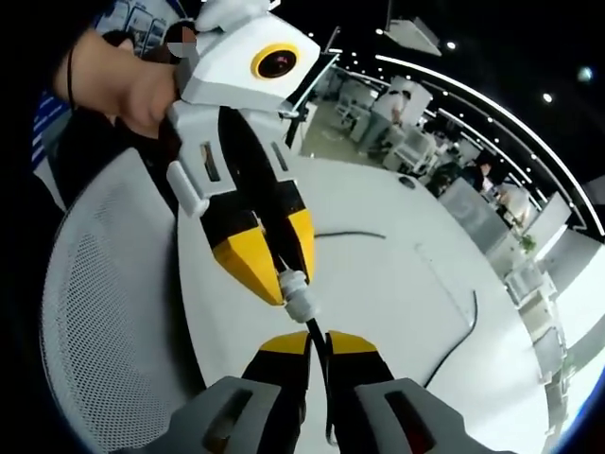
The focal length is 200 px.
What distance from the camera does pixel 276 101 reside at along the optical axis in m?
0.12

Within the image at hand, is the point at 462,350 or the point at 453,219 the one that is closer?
the point at 462,350

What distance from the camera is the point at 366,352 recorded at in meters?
0.07

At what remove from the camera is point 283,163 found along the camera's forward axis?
0.14m

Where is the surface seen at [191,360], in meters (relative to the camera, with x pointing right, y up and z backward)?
(-0.157, -0.164, -0.188)

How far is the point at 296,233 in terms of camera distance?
0.408ft

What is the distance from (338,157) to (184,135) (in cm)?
309.8

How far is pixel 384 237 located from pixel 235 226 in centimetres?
46.6

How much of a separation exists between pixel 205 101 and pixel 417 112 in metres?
5.39

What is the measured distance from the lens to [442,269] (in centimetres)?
50.7

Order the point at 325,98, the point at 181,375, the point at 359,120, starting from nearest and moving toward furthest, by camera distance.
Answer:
1. the point at 181,375
2. the point at 359,120
3. the point at 325,98

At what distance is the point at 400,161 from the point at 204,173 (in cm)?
307.0

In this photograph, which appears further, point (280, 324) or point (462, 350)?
point (462, 350)

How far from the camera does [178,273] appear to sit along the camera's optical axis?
26.1cm

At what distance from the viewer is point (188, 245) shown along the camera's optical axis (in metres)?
0.29

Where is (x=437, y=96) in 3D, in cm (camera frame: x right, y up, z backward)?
(318.1, 351.4, -338.8)

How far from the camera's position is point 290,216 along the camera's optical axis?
4.93 inches

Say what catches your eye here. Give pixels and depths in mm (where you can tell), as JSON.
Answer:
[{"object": "gland", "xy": [297, 289], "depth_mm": 112}, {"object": "black cable", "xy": [314, 327]}]
